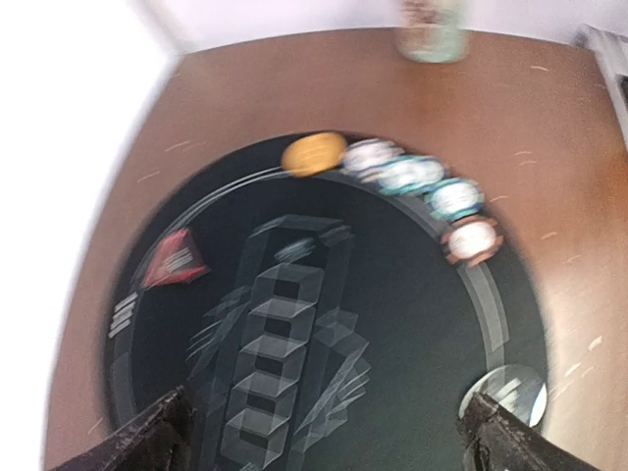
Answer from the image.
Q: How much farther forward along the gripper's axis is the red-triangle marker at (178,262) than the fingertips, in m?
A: 0.237 m
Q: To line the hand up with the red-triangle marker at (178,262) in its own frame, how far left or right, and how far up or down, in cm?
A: 16.3 cm to the left and 7.0 cm down
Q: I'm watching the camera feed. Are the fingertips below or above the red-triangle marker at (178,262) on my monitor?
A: below
